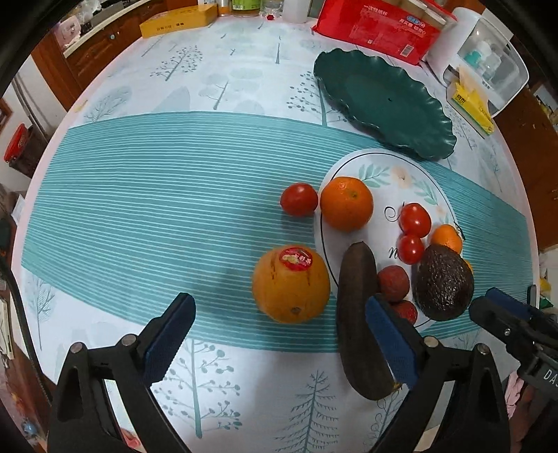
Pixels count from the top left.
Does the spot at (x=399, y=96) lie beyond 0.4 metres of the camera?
no
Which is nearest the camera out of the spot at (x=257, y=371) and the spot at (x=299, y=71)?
The closer one is the spot at (x=257, y=371).
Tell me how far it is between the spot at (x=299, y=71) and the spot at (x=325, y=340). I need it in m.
They're about 0.340 metres apart.
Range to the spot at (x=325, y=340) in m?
0.159 metres.
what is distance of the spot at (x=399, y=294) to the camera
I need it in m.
0.149 metres.
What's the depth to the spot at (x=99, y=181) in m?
Approximately 0.173 metres.
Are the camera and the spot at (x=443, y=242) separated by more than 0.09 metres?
yes
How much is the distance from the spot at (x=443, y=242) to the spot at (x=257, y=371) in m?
Roughly 0.206 metres.
